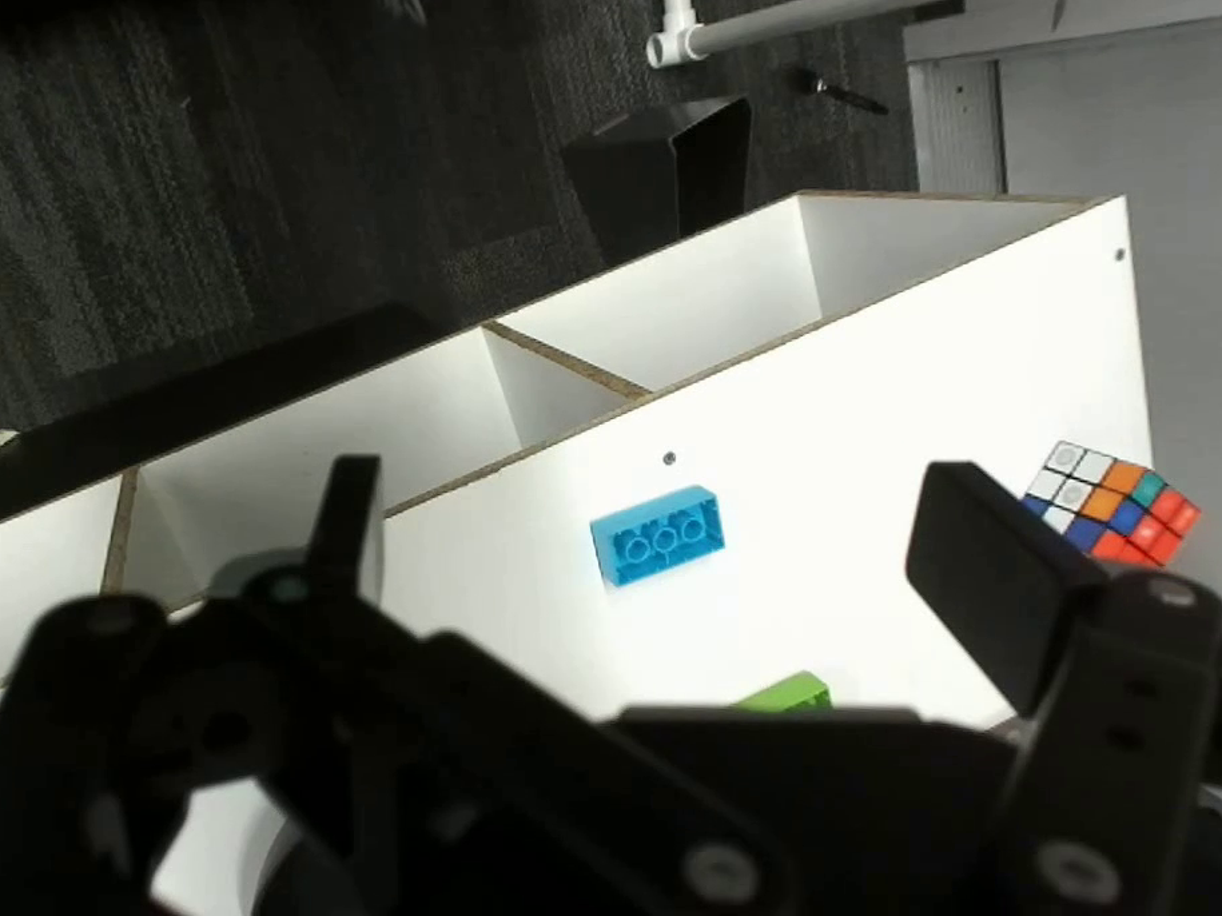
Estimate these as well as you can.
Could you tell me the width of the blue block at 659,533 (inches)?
1.4 inches
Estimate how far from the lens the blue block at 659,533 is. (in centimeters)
51.5 centimeters
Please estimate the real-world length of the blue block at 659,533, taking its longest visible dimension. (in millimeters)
71 millimeters
